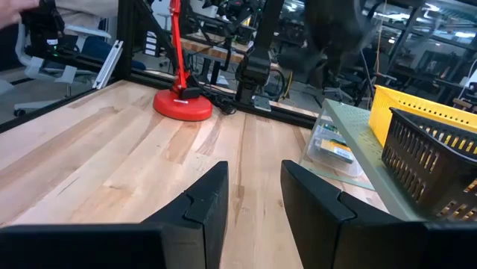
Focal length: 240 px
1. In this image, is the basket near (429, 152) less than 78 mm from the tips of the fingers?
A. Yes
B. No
B
